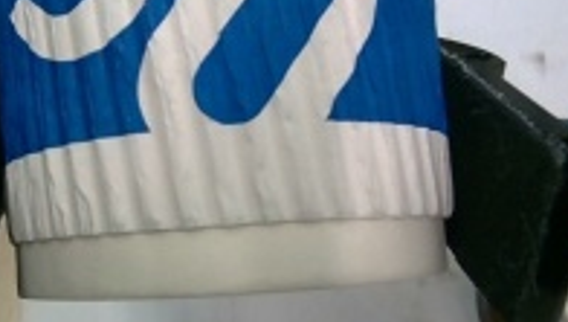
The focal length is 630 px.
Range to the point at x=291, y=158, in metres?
0.076 metres

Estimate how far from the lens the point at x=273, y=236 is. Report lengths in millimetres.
77 millimetres

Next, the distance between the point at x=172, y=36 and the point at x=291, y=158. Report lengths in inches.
0.8 inches

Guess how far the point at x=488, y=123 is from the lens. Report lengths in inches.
3.7 inches

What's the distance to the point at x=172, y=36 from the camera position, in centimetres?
7.3 centimetres

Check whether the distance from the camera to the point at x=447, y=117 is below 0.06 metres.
nope

